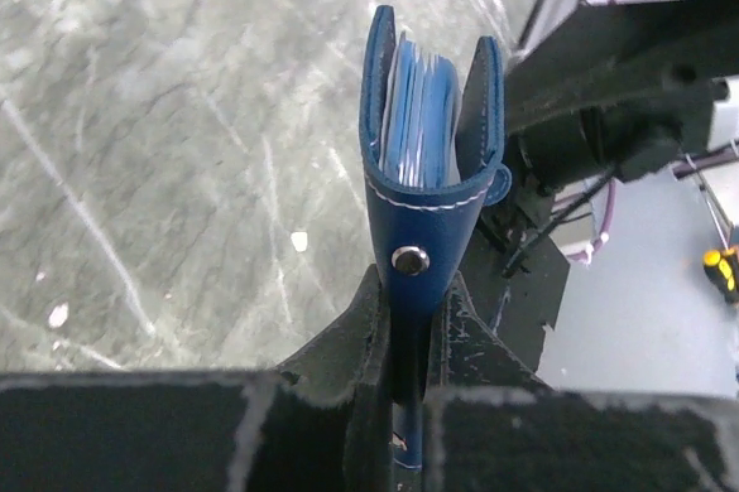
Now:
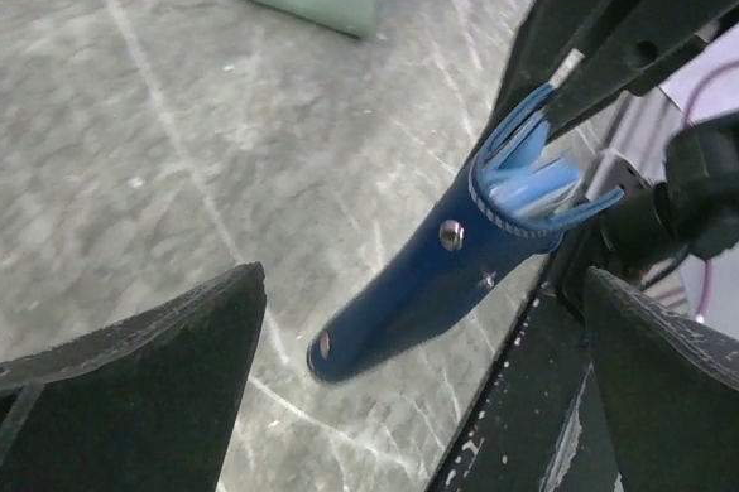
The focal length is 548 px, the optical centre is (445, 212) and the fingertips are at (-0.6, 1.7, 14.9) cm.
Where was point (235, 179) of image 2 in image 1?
[54, 76]
